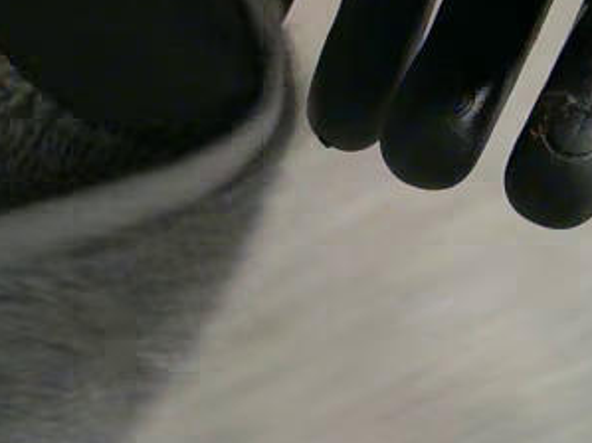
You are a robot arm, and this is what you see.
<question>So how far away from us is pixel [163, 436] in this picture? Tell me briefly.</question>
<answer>54.7 centimeters from the camera.</answer>
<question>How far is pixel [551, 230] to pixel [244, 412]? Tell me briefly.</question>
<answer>Estimated: 26.4 centimeters.</answer>
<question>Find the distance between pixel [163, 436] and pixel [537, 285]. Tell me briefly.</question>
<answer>About 29.1 centimeters apart.</answer>
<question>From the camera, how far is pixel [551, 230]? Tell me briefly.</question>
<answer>58.5 centimeters from the camera.</answer>
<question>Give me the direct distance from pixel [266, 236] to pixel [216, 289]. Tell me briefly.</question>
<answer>Best guess: 5.3 centimeters.</answer>
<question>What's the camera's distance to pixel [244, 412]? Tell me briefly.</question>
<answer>That's 55.2 centimeters.</answer>
